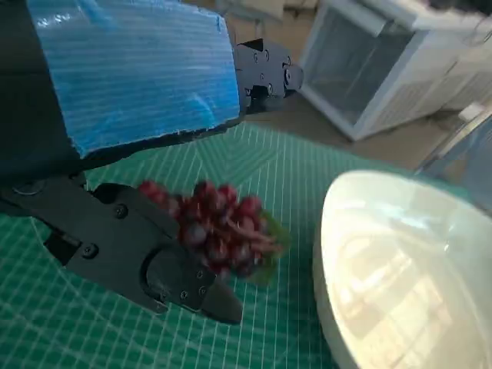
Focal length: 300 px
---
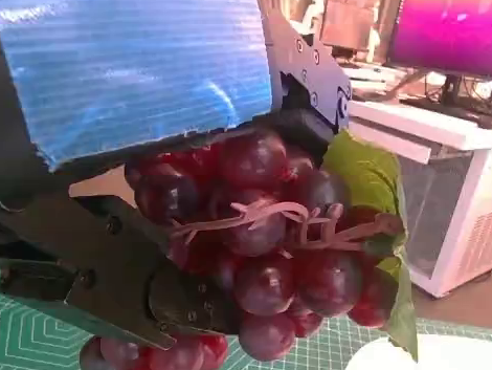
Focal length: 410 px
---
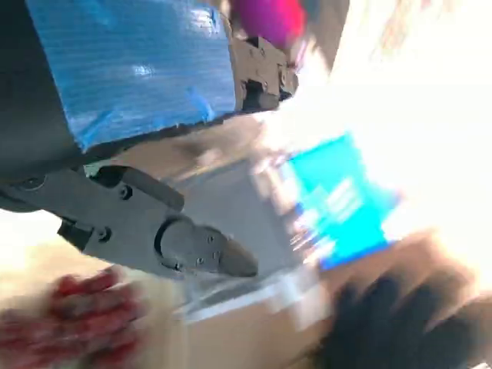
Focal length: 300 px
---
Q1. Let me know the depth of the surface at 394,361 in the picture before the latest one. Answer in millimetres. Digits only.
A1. 269

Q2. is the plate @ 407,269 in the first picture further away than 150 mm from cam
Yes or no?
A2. yes

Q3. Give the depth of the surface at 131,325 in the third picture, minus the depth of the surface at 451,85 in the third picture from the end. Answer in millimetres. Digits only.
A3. -1682

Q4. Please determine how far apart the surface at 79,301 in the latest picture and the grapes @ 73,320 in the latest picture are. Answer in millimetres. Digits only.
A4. 12

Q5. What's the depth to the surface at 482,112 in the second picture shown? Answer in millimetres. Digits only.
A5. 1542

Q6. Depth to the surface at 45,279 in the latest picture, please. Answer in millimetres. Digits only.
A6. 259

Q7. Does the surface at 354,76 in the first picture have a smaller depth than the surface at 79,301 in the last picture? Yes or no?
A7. no

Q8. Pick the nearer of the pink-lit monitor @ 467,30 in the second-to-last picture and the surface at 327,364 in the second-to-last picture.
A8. surface at 327,364 in the second-to-last picture

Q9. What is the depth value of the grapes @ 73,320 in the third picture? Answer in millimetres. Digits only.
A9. 212

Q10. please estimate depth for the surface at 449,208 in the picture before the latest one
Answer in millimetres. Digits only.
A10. 1525

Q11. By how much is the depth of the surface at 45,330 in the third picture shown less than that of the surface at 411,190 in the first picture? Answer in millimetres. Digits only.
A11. 134

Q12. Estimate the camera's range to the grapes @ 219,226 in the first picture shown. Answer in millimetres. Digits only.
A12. 216

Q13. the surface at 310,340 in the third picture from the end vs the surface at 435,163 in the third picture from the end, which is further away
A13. surface at 435,163 in the third picture from the end

